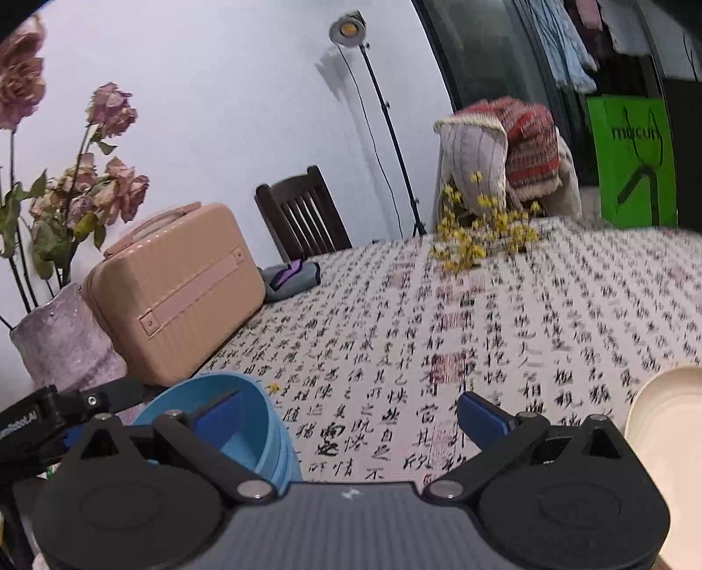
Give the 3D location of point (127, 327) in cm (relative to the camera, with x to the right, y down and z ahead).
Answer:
(-33.7, 1.7, 40.7)

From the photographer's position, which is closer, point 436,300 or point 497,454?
point 497,454

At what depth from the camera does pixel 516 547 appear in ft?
0.121

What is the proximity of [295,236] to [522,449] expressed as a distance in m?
1.029

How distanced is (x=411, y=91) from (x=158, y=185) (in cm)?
157.8

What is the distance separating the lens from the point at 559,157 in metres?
0.924

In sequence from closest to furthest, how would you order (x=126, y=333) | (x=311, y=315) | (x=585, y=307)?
(x=585, y=307)
(x=126, y=333)
(x=311, y=315)

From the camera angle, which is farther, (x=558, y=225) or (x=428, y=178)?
(x=428, y=178)

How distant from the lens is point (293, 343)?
0.513 meters

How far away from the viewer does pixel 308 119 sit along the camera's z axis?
1303 millimetres

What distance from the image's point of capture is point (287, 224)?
1004 mm

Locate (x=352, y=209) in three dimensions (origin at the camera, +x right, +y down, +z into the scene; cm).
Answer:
(0.1, -55.5, 163.3)

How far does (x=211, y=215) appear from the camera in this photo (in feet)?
1.812

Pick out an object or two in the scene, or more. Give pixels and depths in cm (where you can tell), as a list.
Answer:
- grey cloth (294, 280): 72.5 cm
- blue bowl (259, 434)
- cream plate (667, 421)

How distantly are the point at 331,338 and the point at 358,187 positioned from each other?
4.803 ft

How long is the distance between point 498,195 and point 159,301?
966mm

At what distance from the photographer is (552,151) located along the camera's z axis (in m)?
0.902

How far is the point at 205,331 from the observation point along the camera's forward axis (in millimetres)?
532
